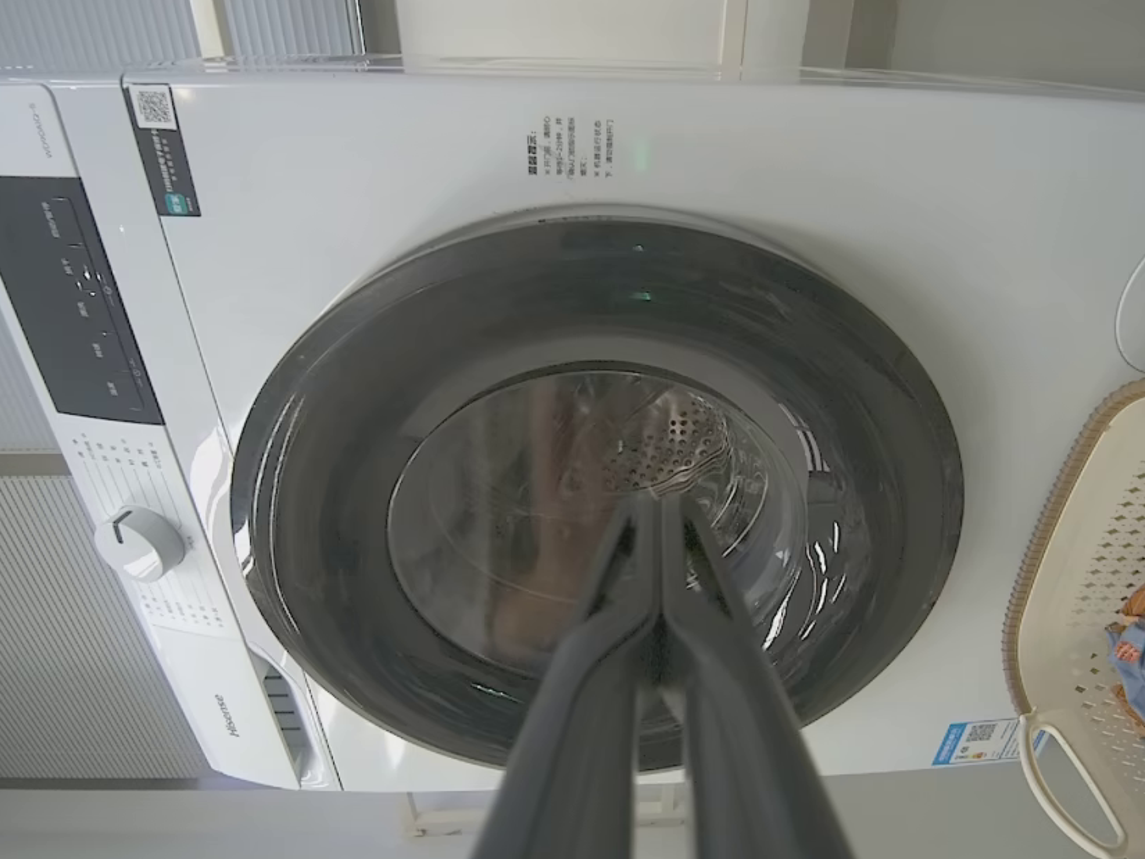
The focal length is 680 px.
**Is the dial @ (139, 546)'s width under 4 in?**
Yep

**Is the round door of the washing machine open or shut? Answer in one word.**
Shut

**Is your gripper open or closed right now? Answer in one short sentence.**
My gripper is closed.

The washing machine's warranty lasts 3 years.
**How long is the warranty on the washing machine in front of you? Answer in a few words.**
3 years

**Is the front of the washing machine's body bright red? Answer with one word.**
No

